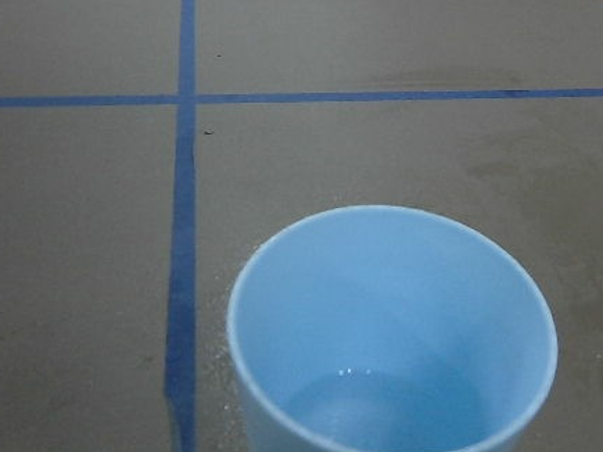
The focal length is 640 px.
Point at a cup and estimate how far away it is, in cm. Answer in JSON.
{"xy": [394, 293], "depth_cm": 19.8}
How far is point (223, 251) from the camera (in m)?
0.281
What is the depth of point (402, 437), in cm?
20.4
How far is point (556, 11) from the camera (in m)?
0.575
